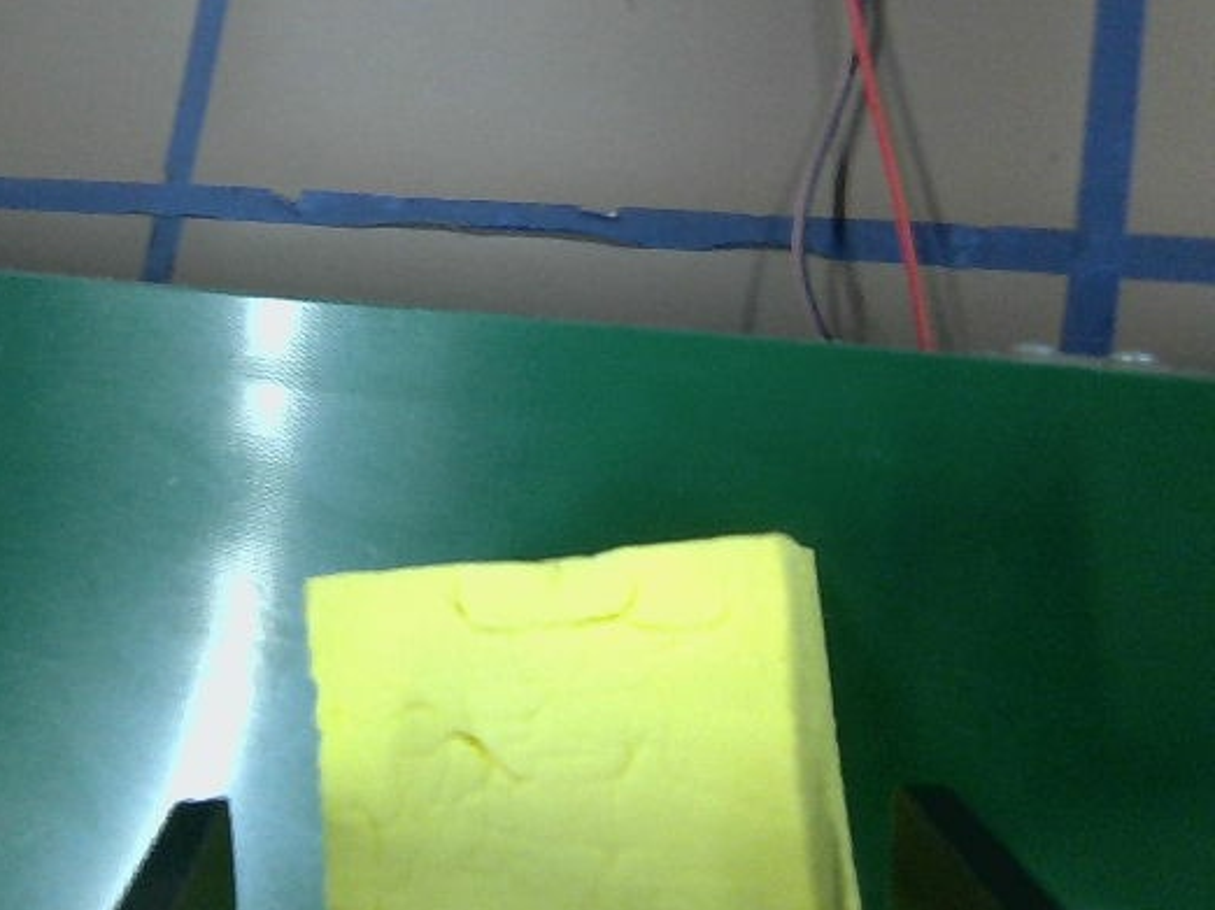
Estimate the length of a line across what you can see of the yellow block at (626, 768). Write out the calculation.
Real size: about 6.9 cm
Opposite edges: (323, 786), (839, 757)
Apparent size = sqrt((839 - 323)^2 + (786 - 757)^2) = 517 px
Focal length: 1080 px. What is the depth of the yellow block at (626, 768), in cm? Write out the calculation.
Depth = focal length * real size / apparent size = 1080 * 6.9 / 517 = 14.4 cm
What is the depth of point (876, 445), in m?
0.174
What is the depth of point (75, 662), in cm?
21.6
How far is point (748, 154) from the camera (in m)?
0.257
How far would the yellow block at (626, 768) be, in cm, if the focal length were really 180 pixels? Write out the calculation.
Depth = focal length * real size / apparent size = 180 * 6.9 / 517 = 2.4 cm
